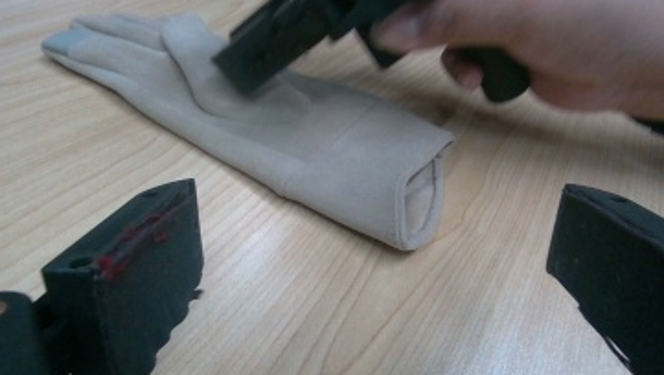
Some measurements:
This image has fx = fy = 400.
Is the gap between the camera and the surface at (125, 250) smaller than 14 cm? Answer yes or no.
Yes
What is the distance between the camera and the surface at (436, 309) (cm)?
14.2 cm
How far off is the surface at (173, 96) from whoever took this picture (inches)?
8.2 in
